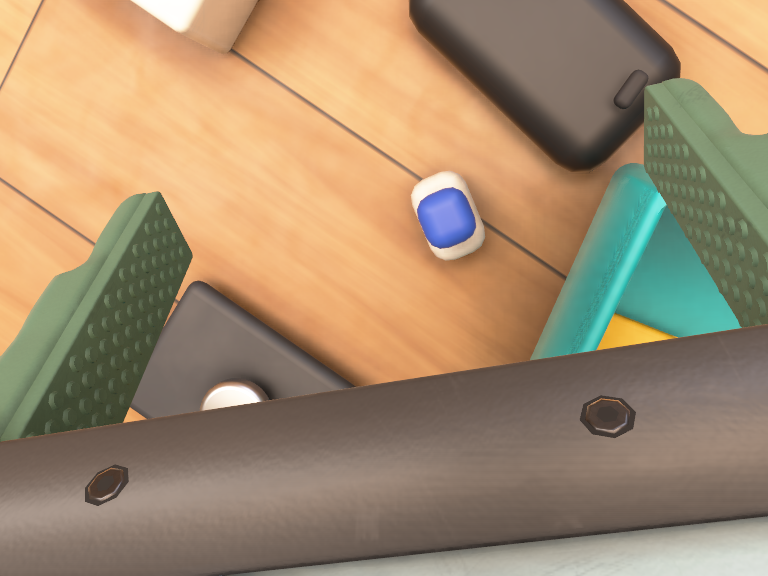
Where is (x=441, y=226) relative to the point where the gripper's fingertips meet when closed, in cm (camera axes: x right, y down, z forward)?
(2.5, -0.4, 16.0)

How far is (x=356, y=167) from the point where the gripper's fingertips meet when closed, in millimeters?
212

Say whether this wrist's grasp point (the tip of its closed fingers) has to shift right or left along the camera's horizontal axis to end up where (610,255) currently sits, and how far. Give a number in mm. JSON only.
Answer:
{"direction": "right", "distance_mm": 76}

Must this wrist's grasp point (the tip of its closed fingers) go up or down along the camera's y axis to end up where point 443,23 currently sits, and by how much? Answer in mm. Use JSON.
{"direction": "up", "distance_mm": 100}

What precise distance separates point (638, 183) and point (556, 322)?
0.278ft

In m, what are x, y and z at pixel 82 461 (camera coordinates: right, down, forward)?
(-0.033, 0.019, 0.070)

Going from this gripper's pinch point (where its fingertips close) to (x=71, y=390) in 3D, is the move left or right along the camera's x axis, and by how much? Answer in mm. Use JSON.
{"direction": "left", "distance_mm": 56}

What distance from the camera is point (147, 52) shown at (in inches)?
14.28

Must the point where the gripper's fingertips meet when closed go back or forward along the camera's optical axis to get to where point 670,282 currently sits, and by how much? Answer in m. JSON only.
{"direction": "forward", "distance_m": 0.165}

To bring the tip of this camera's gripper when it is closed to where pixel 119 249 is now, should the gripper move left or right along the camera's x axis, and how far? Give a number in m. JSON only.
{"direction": "left", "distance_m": 0.058}

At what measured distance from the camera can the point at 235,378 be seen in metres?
0.35

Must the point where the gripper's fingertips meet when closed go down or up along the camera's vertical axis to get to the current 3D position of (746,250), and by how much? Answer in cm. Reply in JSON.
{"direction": "down", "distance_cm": 2.0}

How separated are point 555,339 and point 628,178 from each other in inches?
2.87

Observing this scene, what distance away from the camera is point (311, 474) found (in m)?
0.06

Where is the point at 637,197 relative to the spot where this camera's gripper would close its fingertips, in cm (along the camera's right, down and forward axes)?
(8.3, -0.5, 7.0)

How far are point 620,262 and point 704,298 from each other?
137 mm

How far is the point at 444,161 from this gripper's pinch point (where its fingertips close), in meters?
0.21

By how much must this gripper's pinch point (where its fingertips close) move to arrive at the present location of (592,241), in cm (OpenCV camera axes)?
(9.0, 0.5, 13.8)

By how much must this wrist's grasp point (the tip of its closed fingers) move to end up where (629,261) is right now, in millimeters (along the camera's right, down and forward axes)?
(73, 17, 51)

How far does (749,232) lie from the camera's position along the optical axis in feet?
0.31
